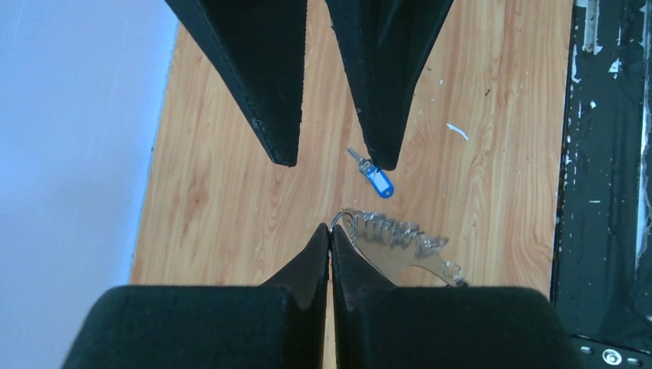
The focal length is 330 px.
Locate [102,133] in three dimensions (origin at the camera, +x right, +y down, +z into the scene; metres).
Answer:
(-0.435, -0.103, 0.623)

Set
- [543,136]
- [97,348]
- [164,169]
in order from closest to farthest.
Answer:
[97,348], [543,136], [164,169]

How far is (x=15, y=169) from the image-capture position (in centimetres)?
51.8

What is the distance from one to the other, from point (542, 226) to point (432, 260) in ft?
0.412

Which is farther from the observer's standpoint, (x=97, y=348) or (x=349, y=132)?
(x=349, y=132)

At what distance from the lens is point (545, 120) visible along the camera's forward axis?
14.61 inches

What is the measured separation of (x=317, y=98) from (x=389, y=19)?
441 millimetres

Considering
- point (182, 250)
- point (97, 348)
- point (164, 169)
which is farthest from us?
point (164, 169)

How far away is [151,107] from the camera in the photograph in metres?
0.702

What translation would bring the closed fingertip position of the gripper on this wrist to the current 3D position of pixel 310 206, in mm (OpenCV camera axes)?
(-32, 9, 347)

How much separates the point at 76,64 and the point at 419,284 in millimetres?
674

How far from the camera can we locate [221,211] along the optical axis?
22.66 inches

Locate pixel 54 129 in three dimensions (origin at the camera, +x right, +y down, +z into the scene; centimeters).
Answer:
(-47.1, -9.9, 55.8)

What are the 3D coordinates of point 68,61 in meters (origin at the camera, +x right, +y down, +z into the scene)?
(-0.456, -0.219, 0.566)

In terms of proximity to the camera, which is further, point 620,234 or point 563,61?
point 563,61

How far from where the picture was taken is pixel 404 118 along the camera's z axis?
0.103 metres

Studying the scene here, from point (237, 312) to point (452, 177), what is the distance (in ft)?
1.343

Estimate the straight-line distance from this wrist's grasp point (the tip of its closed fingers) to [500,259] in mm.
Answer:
300

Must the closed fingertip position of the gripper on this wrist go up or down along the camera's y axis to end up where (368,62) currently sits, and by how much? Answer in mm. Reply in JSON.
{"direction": "up", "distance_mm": 51}

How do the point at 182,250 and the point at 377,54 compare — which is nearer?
the point at 377,54

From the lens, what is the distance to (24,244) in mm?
536

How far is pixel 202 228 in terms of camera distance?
59.2cm

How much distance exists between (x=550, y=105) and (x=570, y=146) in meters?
0.051

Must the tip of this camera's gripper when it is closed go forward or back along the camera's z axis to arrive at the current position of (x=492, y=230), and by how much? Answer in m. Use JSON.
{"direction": "forward", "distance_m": 0.231}

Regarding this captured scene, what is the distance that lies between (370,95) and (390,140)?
0.053 feet

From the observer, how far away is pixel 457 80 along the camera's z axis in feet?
1.387

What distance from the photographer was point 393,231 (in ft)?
1.413
